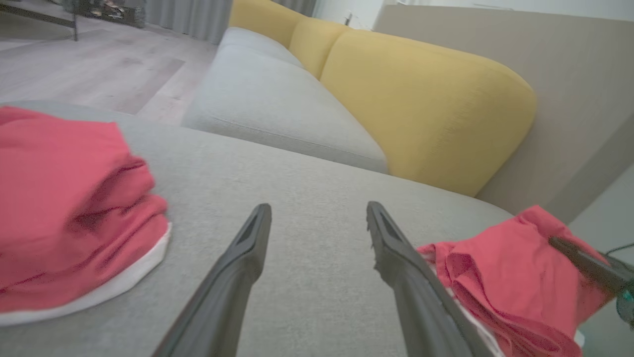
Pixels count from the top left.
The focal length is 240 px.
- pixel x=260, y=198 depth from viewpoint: 27.1 centimeters
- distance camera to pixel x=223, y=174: 28.5 centimeters
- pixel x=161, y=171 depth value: 25.2 centimeters
